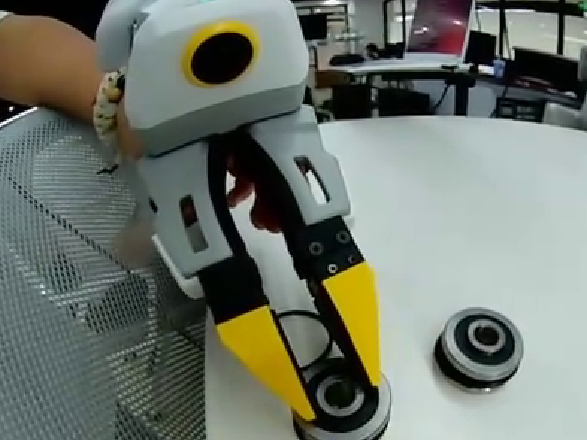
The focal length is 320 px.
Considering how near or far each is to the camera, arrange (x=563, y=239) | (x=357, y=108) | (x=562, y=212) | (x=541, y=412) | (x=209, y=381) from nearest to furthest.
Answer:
(x=541, y=412) < (x=209, y=381) < (x=563, y=239) < (x=562, y=212) < (x=357, y=108)

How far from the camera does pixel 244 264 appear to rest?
4.62 inches

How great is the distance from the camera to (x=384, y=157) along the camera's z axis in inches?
14.99

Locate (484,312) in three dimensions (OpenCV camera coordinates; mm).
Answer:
(95, 43, 132)

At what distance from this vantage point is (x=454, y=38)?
1.804 ft

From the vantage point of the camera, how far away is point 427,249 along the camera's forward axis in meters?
0.210

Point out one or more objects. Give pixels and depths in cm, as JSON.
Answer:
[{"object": "gripped wheel", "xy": [342, 397], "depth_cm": 10.8}]

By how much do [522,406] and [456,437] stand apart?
0.039 metres

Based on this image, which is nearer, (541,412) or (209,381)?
(541,412)

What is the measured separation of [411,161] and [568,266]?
22.4 centimetres

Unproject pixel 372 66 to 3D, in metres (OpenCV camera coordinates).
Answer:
(0.144, -0.327, 0.588)

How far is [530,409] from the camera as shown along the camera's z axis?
9.5cm

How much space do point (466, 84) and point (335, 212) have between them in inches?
29.30

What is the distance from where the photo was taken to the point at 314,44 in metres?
3.422

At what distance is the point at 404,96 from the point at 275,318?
2889 mm

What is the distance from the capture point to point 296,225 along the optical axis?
0.426ft

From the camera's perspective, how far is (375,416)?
0.099 m

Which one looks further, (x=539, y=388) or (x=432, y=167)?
(x=432, y=167)
